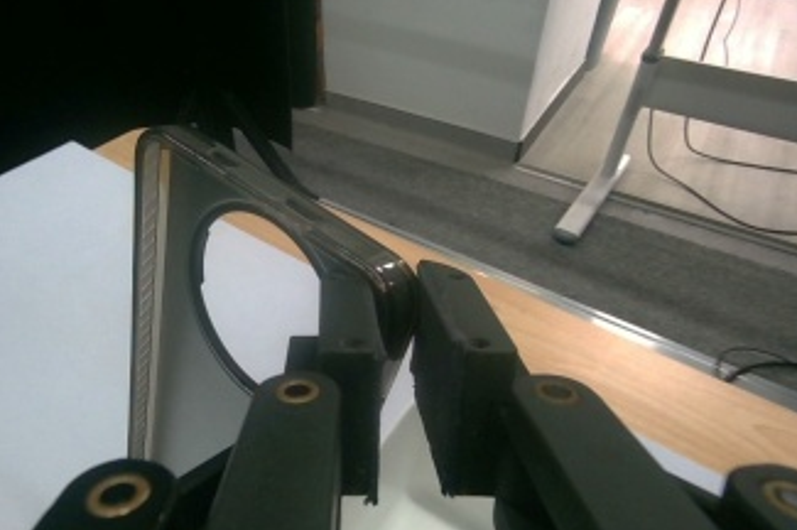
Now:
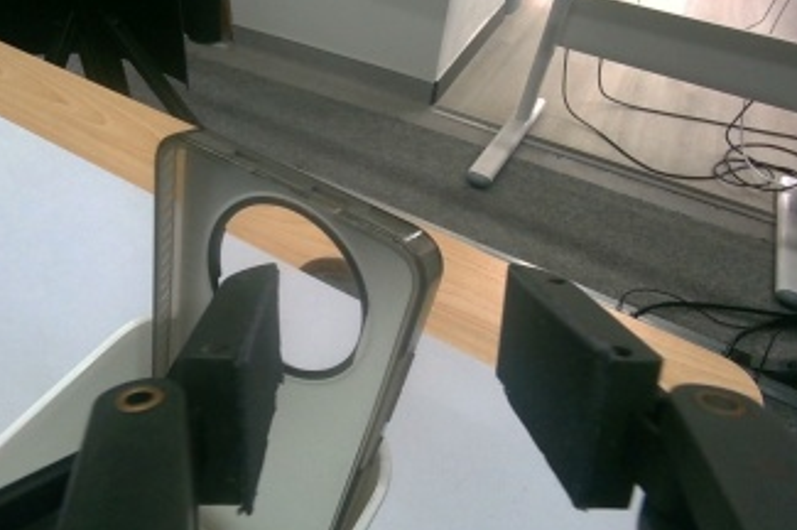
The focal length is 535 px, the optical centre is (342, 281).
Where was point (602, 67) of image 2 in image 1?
[688, 123]
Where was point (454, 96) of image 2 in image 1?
[537, 154]
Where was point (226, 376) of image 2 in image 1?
on the gripper
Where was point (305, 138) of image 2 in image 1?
[396, 196]
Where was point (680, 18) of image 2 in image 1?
[770, 79]
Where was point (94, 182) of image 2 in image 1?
[292, 270]
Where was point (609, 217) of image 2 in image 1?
[702, 273]
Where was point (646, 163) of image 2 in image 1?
[740, 218]
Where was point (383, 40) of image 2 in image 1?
[469, 104]
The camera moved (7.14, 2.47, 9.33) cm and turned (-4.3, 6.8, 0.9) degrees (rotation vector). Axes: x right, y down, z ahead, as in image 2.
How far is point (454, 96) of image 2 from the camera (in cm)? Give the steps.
Same point in image 1: (537, 154)
Lens distortion: small
Corrected for the turn = (537, 154) rotated by (4.3, -6.8, -0.9) degrees = (469, 113)
Disparity in y = 113 − 96 = 17 px
Pixels from centre = 113 − 281 = -168 px
Depth = (focal length × move down − pixels from centre × move ahead) ÷ disparity = (535 × 2.47 − (-168) × 9.33) ÷ 17 = (1321.45 − (-1567.44)) ÷ 17 = 2888.89 ÷ 17 = 169.9 cm
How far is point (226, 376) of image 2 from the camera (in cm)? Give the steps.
Same point in image 1: it moves with the camera, so can't triangulate
Estimated depth ≈ 7.1 cm
